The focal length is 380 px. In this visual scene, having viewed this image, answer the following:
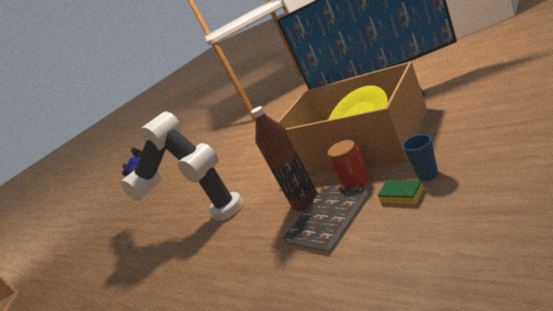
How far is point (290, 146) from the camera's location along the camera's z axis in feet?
3.31

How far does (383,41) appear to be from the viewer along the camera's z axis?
4.342 feet

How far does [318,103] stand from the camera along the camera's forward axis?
4.668 ft

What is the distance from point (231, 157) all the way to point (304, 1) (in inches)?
31.51

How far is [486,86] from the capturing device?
1.19 metres

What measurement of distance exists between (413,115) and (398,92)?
0.12 m

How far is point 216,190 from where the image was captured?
120.9cm

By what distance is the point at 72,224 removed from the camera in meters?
1.90

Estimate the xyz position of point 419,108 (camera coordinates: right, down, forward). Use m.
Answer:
(0.443, -0.144, 1.182)

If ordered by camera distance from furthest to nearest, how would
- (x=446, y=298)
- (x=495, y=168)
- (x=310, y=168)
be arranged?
(x=310, y=168) → (x=495, y=168) → (x=446, y=298)

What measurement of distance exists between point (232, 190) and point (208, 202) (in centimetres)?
10.0

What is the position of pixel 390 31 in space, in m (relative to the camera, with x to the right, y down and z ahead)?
(0.390, -0.424, 1.305)

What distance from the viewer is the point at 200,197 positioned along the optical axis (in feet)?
4.82

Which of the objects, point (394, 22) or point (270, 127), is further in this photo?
point (394, 22)

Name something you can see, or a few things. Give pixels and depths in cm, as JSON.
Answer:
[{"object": "book", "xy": [326, 218], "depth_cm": 95.7}, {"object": "monitor", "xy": [363, 36], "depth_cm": 132.2}, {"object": "sponge", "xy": [400, 192], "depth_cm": 90.1}, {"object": "cup", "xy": [421, 156], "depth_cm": 89.5}]

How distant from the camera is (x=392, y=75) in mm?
1229

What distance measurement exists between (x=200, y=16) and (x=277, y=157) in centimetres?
140.4

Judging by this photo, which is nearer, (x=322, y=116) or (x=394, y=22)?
(x=394, y=22)
